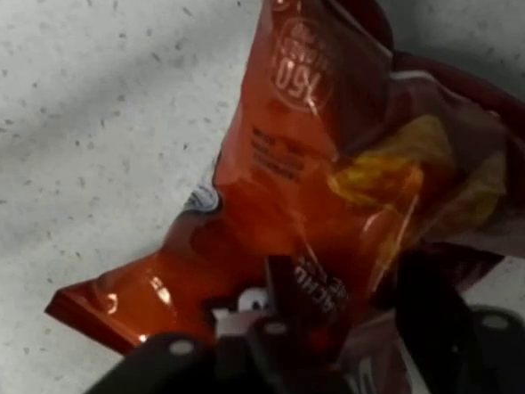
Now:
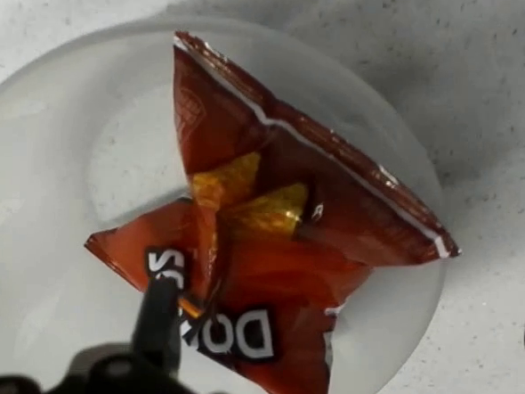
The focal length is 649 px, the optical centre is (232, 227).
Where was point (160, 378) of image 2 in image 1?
on the gripper
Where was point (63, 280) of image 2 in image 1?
out of view
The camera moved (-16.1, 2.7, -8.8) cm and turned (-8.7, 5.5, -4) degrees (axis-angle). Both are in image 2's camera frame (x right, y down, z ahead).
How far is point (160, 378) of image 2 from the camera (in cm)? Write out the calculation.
In image 1: it moves with the camera, so can't triangulate
Estimated depth ≈ 10.9 cm
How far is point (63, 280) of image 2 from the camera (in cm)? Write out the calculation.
In image 1: out of view, so can't triangulate
Estimated depth ≈ 32.9 cm
